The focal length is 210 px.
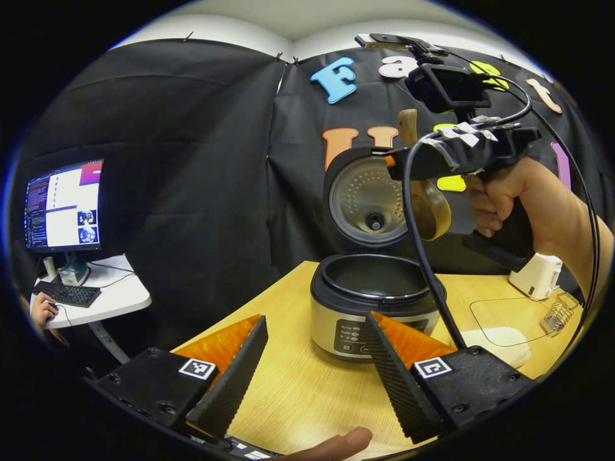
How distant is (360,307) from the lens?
22.4cm

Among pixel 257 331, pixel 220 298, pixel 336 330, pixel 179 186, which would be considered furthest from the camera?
pixel 220 298

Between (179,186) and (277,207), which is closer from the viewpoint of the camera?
(179,186)

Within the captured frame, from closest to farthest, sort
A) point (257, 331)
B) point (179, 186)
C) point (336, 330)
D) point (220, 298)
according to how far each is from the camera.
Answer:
1. point (257, 331)
2. point (336, 330)
3. point (179, 186)
4. point (220, 298)

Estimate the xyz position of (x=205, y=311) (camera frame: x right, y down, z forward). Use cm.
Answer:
(-46.3, 40.9, 76.8)

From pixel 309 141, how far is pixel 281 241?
21.05 inches

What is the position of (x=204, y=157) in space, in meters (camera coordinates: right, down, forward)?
(-0.422, -0.337, 0.703)

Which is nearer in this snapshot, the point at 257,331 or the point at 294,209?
the point at 257,331

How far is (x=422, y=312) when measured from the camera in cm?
19.4

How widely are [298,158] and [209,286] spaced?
2.429 feet

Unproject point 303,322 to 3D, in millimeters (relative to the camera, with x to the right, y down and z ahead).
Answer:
(-10, 223, 395)

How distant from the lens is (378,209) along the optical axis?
1.302 feet

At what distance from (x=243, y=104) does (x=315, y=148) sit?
0.452 metres

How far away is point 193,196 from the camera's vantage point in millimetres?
703

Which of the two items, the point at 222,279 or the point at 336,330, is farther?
the point at 222,279

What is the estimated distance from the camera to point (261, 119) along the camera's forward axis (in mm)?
839

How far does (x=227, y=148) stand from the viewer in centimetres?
76.0

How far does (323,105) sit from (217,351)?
41.38 inches

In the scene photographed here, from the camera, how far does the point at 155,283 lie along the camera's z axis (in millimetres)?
635

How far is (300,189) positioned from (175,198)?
1.696 ft

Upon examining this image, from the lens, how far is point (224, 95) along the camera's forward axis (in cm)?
68.5

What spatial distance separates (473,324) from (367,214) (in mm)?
388

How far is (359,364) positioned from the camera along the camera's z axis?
0.253 meters
